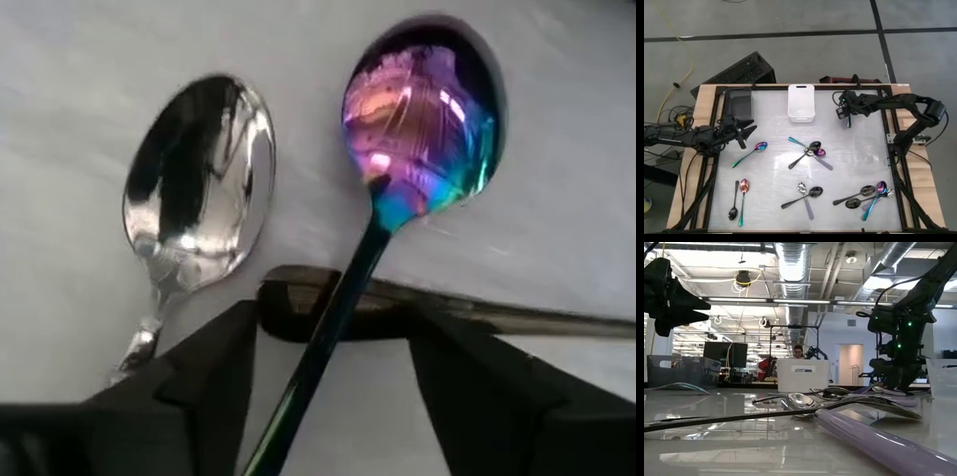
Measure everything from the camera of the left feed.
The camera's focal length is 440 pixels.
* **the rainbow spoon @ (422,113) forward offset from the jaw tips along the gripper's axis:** 0.7 cm.
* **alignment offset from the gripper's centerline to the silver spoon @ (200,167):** 3.3 cm left, then 3.7 cm up.
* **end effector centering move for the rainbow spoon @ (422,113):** 1.9 cm right, then 4.9 cm up.
